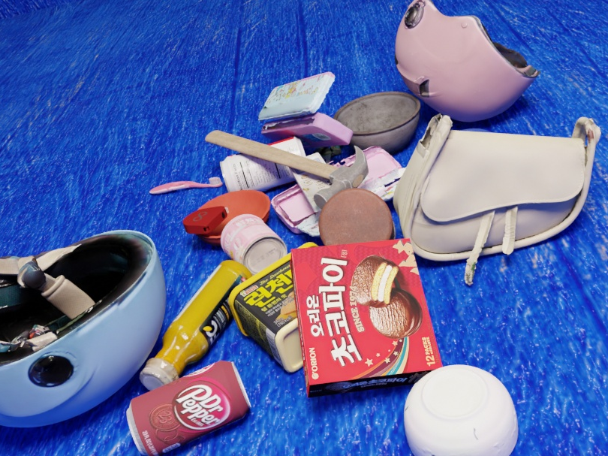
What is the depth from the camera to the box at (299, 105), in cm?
112.5
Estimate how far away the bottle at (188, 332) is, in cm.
82.4
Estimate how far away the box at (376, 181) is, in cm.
100.3
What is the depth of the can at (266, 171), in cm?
110.6
